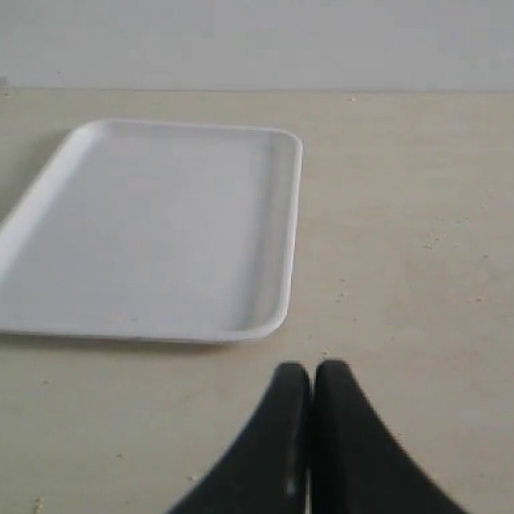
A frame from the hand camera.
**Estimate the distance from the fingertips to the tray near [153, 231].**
approximately 0.359 metres

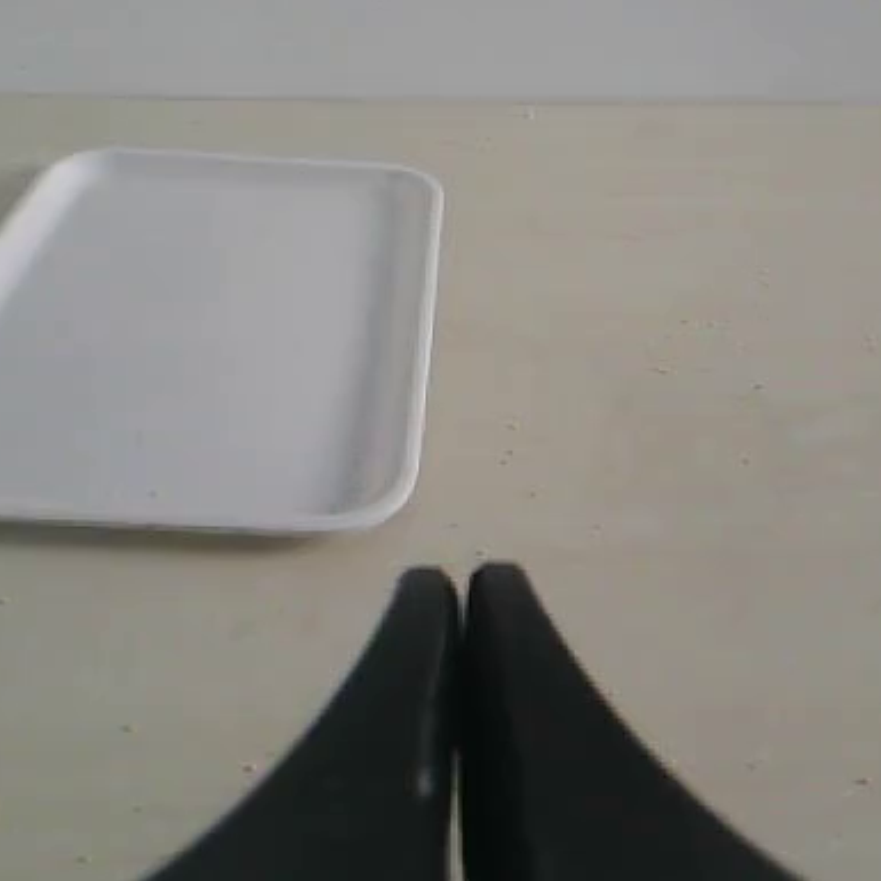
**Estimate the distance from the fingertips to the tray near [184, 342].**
approximately 0.360 metres

